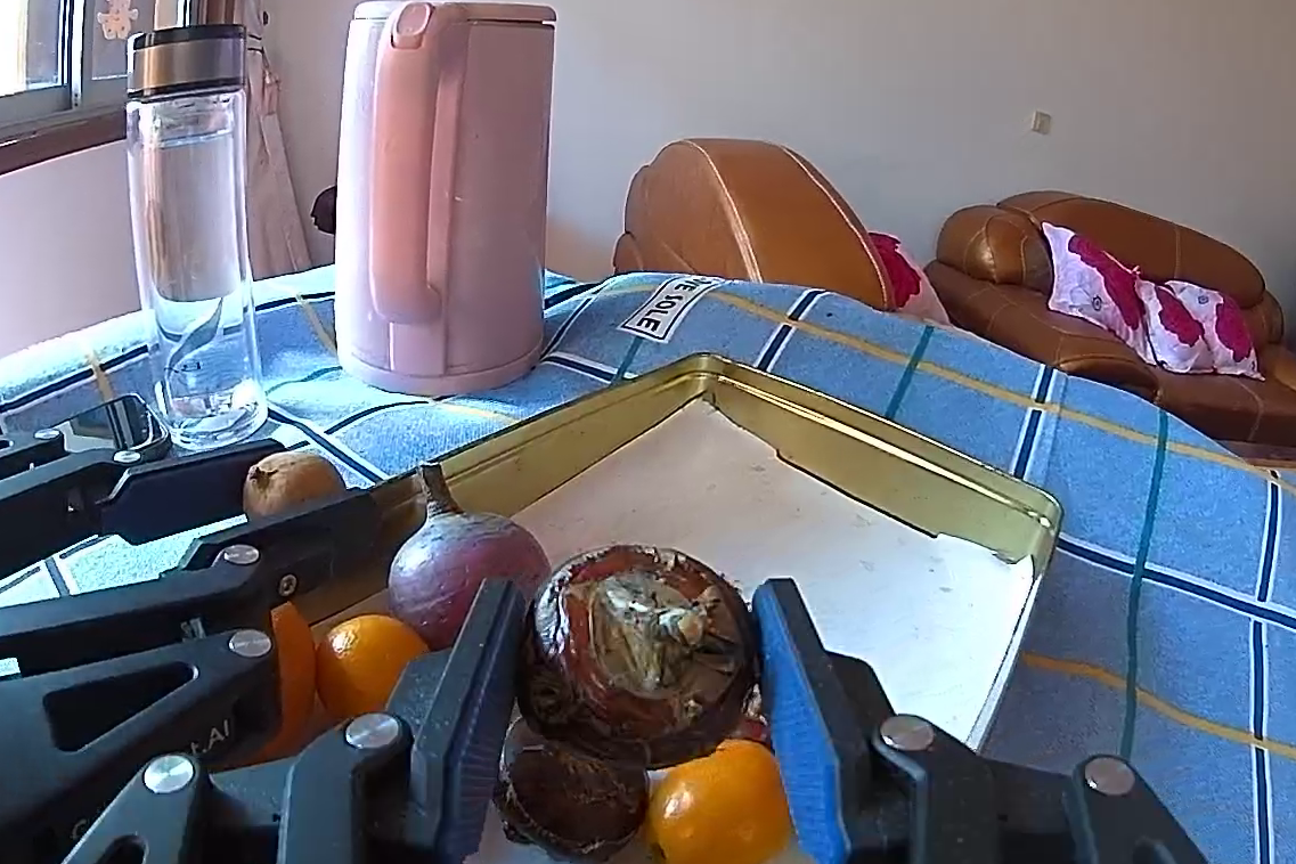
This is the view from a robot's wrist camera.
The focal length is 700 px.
<question>Which is further into the scene, the purple-red fruit near (456, 549) or the tray?
1) the tray 2) the purple-red fruit</question>
<answer>1)</answer>
<question>Give me the width of the dark brown fruit near (640, 653), please.
1) 17 millimetres 2) 162 millimetres 3) 36 millimetres 4) 76 millimetres</question>
<answer>3)</answer>
<question>Compute the depth of the dark brown fruit near (640, 653) in camera coordinates.
1) 59 millimetres 2) 34 millimetres 3) 102 millimetres 4) 176 millimetres</question>
<answer>3)</answer>
